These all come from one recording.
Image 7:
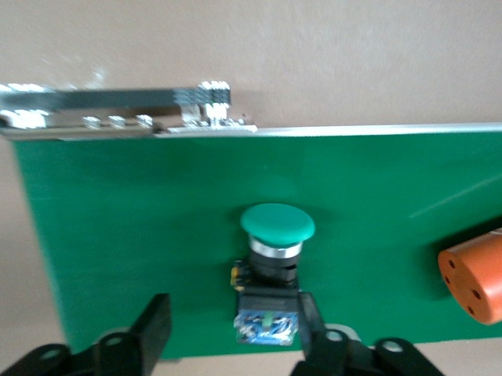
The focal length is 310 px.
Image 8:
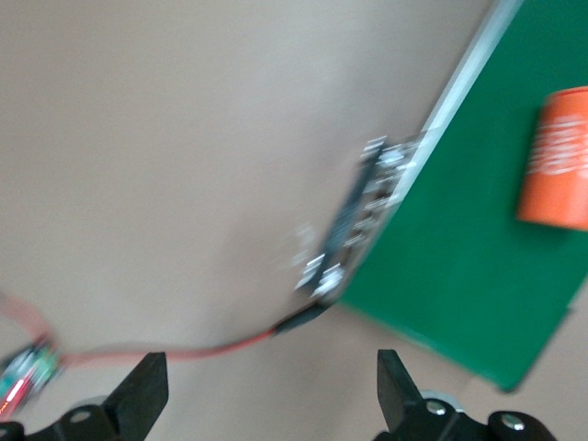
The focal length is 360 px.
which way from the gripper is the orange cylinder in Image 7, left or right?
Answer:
right
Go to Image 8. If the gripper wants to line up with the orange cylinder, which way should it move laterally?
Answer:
right
